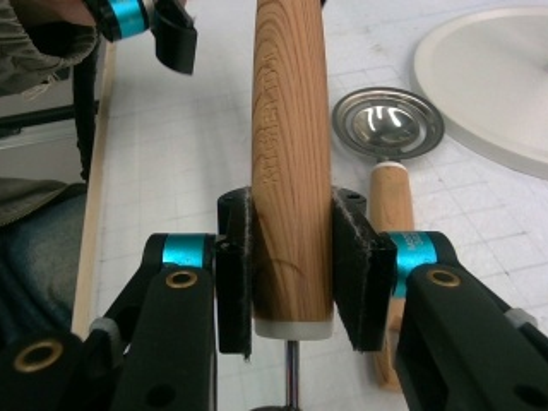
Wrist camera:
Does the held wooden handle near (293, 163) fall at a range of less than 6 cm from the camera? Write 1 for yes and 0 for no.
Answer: 0
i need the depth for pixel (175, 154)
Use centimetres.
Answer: 26.6 cm
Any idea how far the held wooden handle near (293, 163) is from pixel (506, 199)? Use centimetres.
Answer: 19.7 cm
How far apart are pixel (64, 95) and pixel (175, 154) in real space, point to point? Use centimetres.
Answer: 139.6 cm
